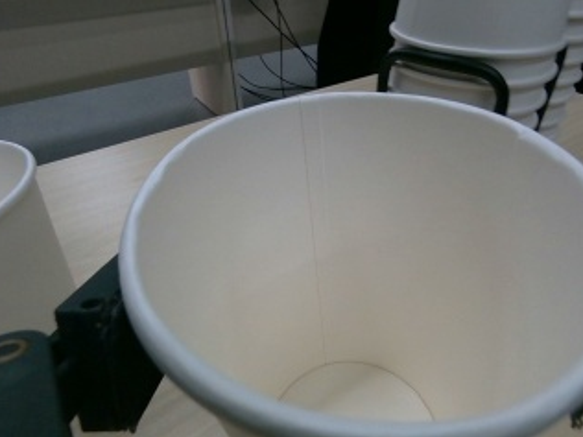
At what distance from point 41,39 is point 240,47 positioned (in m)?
0.690

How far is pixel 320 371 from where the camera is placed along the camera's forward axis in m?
0.169

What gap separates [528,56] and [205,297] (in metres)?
0.176

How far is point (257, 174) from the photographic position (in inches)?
3.99

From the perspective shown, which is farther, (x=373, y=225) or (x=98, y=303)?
(x=373, y=225)

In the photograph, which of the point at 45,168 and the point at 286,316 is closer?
the point at 286,316

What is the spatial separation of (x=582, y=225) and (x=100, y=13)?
1.614 meters

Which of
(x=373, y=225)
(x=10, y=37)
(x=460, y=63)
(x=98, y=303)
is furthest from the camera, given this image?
(x=10, y=37)

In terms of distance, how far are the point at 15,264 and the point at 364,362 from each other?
0.468 ft

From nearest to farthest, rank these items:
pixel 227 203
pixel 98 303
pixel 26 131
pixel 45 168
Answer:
pixel 98 303, pixel 227 203, pixel 45 168, pixel 26 131

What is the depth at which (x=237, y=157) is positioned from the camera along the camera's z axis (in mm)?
96

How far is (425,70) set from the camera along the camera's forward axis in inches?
7.77

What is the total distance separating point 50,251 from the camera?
17.7cm

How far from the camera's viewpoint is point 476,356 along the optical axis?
0.343 feet

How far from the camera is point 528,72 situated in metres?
0.181

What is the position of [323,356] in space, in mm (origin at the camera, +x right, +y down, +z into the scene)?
(14, 58, 168)

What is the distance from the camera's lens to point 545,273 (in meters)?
0.079

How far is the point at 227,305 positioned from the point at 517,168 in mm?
76

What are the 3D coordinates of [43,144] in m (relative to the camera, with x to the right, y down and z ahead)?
(-1.088, -0.324, 1.807)

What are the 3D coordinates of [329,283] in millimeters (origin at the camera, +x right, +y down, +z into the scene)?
(14, 24, 147)

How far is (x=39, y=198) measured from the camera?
0.558 feet

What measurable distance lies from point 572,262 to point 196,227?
0.076 metres
